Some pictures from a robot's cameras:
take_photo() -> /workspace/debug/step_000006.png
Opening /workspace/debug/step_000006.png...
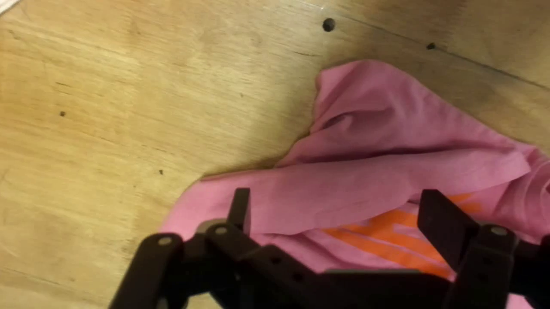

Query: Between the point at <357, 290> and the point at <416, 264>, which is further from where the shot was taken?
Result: point at <416, 264>
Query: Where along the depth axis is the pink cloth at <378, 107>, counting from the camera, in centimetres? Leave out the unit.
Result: 22.2
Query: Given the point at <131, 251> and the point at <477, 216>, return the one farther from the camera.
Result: point at <131, 251>
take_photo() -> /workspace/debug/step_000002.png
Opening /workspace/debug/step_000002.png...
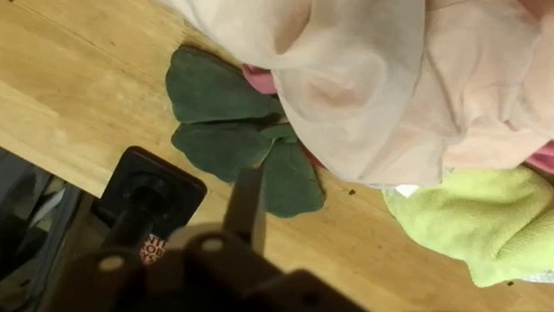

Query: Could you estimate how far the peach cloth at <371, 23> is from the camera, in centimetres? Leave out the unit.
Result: 23.3
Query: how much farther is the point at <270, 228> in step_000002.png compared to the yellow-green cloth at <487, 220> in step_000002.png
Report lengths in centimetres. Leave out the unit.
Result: 13.7
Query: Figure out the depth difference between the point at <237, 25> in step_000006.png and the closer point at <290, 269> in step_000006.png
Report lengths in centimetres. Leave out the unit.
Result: 14.7
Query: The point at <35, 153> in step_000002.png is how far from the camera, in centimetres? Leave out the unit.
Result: 51.2
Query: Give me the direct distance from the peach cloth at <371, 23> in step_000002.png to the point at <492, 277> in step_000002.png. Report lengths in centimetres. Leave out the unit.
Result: 22.8
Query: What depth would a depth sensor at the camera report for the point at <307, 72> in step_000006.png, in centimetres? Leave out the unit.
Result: 24.0
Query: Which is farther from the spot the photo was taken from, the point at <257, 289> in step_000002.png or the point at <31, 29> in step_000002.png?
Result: point at <31, 29> in step_000002.png
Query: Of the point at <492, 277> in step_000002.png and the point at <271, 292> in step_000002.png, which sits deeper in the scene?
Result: point at <492, 277> in step_000002.png
